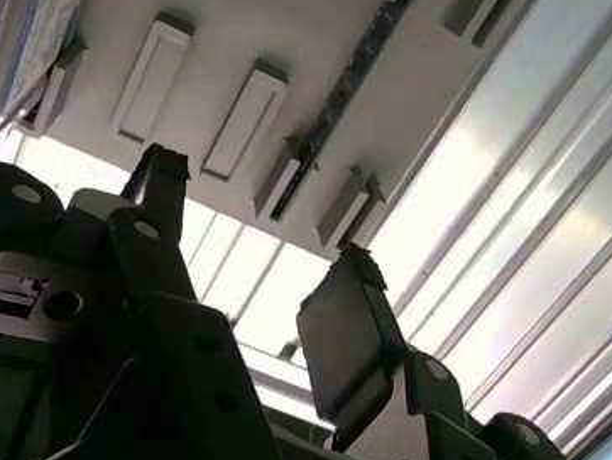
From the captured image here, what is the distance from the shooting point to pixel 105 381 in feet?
0.300

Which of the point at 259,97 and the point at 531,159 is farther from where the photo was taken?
the point at 531,159

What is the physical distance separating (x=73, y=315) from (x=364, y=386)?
5.6 centimetres

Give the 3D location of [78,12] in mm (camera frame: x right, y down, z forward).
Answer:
(-96, -92, 279)

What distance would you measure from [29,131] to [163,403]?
8.94 inches

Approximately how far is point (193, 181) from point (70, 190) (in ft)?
0.213

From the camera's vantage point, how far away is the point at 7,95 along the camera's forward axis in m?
0.191

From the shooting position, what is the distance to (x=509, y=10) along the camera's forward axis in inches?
11.12

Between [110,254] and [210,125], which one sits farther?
[210,125]

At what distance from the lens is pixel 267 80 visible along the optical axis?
0.977 feet

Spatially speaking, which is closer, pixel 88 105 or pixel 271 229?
pixel 88 105

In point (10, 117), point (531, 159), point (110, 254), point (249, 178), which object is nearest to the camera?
point (110, 254)

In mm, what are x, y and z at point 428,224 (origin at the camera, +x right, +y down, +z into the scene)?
(62, -3, 360)

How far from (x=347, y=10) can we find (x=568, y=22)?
0.328 ft

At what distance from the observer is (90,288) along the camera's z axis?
9.8cm

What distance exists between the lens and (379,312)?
0.449 feet

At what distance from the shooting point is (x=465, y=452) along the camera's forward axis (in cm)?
9.7

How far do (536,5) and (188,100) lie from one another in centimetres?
15.8

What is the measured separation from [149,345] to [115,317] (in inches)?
0.53

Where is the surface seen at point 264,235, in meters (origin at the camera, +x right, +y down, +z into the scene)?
(-0.022, 0.003, 0.354)

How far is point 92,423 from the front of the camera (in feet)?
0.294

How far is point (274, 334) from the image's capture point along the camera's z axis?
1.261ft

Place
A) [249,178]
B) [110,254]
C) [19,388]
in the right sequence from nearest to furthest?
[110,254] < [249,178] < [19,388]
